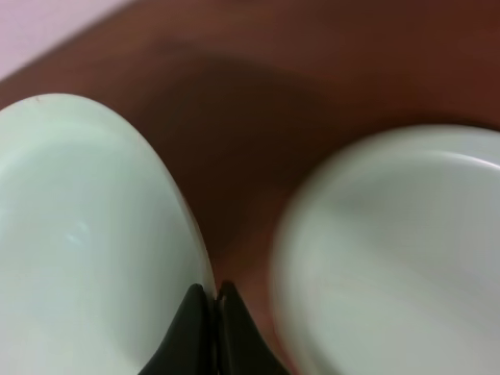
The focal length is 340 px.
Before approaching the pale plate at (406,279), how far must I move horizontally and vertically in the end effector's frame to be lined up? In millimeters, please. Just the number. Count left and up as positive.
(-128, -71)
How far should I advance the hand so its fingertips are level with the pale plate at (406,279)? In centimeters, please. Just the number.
9.8
